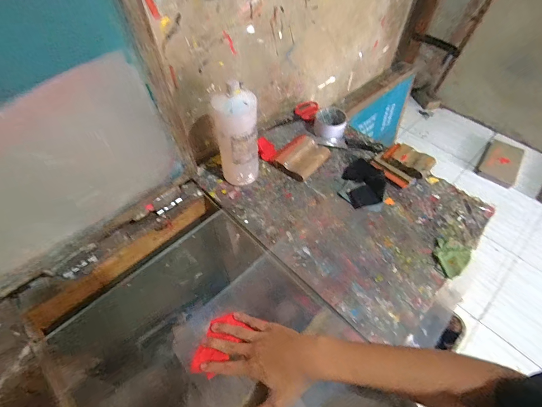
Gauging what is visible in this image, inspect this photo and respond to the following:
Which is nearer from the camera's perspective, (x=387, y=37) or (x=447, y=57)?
(x=387, y=37)

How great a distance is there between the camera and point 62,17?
0.978ft

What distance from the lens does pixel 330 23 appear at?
0.747 metres

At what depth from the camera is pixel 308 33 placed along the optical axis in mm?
714

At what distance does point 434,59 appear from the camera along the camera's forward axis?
165.5 centimetres

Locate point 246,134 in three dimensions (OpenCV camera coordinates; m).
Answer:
(-0.047, -0.133, 0.543)

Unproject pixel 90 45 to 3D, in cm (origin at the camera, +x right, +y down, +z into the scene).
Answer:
(-21.0, -18.3, 32.6)

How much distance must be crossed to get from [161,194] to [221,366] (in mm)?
339

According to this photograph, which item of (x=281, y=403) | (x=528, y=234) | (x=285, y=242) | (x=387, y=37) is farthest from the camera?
(x=528, y=234)

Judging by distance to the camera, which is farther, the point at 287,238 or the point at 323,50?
the point at 323,50

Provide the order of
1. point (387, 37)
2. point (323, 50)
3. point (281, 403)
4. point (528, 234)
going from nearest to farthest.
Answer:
point (281, 403) < point (323, 50) < point (387, 37) < point (528, 234)

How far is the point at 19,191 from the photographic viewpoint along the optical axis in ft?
1.390

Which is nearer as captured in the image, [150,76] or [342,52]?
[150,76]

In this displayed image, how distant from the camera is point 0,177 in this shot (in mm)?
400

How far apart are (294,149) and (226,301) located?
398 millimetres

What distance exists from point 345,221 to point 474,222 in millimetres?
274

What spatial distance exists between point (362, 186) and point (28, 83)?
1.924 feet

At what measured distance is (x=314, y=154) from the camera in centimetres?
68.6

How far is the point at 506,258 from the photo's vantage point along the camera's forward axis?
1.234 metres

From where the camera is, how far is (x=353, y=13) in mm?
781

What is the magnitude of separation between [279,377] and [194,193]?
0.425m

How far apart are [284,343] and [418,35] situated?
1.948m

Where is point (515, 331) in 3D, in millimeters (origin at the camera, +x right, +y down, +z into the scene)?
(941, 494, 1083)
